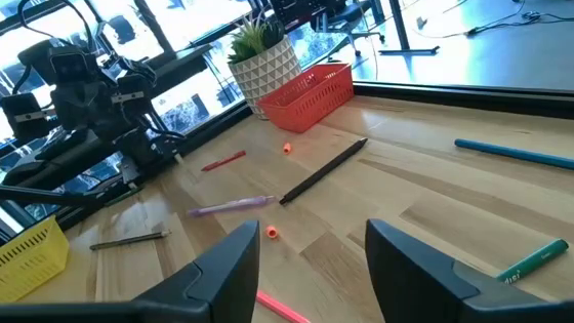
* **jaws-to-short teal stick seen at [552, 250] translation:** 0.165 meters right; 0.067 meters down; 0.090 meters forward
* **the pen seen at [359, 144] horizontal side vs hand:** Right
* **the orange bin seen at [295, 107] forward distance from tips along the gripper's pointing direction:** 0.434 meters
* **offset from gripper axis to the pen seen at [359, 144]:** 0.085 meters right; 0.059 meters down
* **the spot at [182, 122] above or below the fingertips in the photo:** Above
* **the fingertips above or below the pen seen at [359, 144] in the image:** Below
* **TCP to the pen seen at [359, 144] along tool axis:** 0.326 meters
